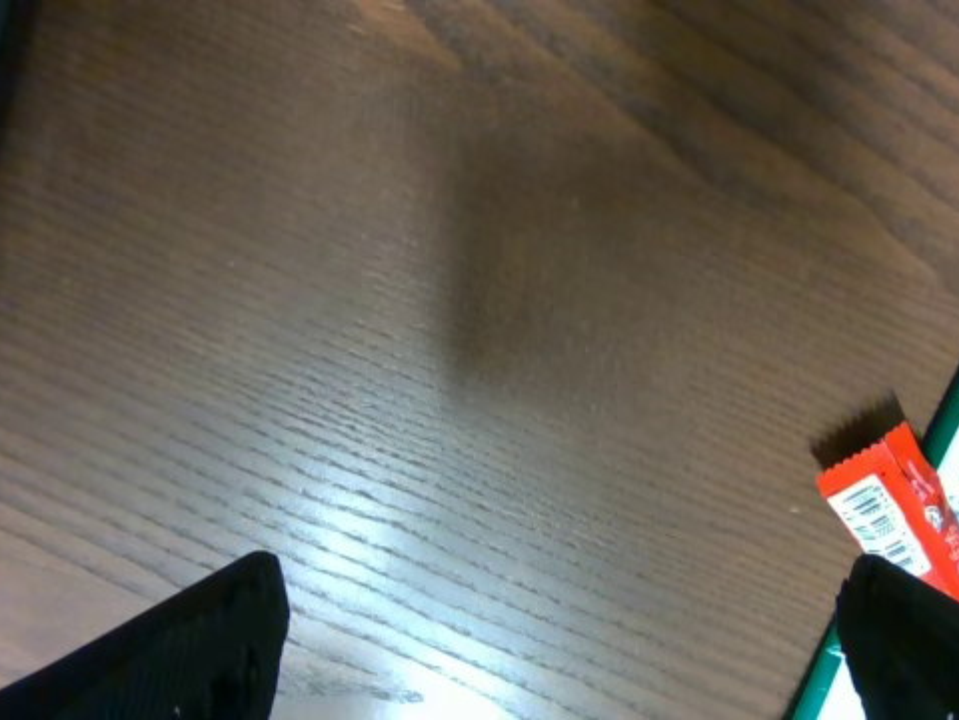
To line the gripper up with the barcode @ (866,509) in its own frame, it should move 9.2cm to the right and 5.2cm down.
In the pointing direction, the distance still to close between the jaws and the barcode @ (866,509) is 8.3cm.
